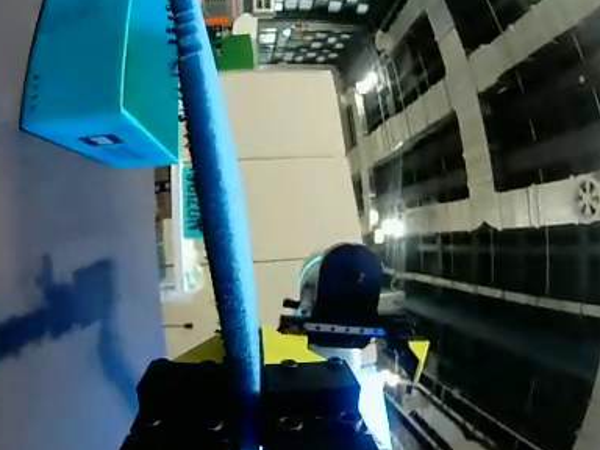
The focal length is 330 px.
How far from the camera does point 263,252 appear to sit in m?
2.280

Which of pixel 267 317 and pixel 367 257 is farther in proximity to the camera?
pixel 267 317

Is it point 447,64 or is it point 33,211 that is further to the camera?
point 447,64

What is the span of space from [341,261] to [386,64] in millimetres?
9578

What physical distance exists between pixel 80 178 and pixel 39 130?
163 millimetres

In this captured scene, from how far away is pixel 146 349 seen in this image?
746 millimetres

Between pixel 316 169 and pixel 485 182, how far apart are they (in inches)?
198.73

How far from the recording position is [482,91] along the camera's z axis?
5692 millimetres

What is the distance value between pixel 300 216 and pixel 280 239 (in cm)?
23.1

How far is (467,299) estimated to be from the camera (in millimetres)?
6533

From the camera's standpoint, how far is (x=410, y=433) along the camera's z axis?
7.732 metres

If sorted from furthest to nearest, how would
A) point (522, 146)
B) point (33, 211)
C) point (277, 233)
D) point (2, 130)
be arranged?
1. point (522, 146)
2. point (277, 233)
3. point (33, 211)
4. point (2, 130)

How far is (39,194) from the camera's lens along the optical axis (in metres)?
0.322

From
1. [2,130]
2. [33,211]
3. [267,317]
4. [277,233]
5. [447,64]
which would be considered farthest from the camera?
[447,64]

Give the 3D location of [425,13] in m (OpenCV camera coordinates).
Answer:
(3.386, -5.149, 6.633)

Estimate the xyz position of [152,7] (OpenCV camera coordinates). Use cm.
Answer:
(-26.9, -41.7, 48.3)

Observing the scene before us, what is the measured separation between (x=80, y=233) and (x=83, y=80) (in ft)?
0.867

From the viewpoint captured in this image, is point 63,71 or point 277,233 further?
point 277,233

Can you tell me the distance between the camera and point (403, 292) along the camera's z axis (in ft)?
27.939

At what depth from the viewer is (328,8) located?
8.564 m

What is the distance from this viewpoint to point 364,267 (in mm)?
336

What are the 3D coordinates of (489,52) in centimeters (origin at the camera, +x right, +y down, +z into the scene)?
(404.3, -335.1, 527.2)

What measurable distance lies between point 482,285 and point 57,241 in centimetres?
729.0
